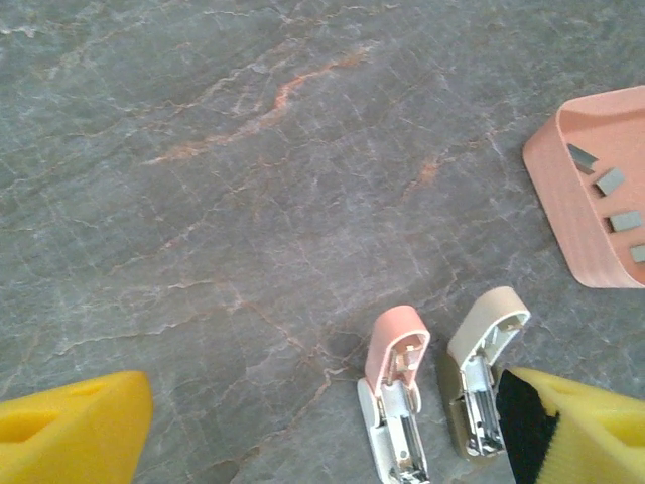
Q: Quick one: how much further out is the bench seen at (x=202, y=202) than the opened pink-capped stapler seen at (x=398, y=348)?
A: 0.063 m
Q: Please estimate how far the bench seen at (x=202, y=202) lies from the opened pink-capped stapler seen at (x=398, y=348).
A: 0.144 m
Q: How far back from the lens is point (x=493, y=108)?
A: 0.303 m
Q: Quick sanity check: point (x=411, y=213) more than 0.43 m out from the camera? Answer yes or no.
A: no
Q: Is the distance from the camera to point (x=555, y=415) greater than the distance to point (x=163, y=448)? Answer yes or no.
A: no
Q: If I drew a straight line from point (x=396, y=77) to point (x=419, y=128), how long would it be?
A: 0.044 m
